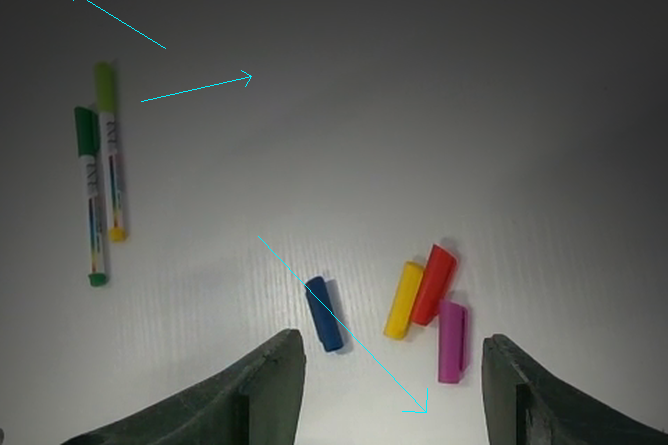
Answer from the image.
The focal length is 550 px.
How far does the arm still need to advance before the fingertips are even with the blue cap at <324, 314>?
9.6 centimetres
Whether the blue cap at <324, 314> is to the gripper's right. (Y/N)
N
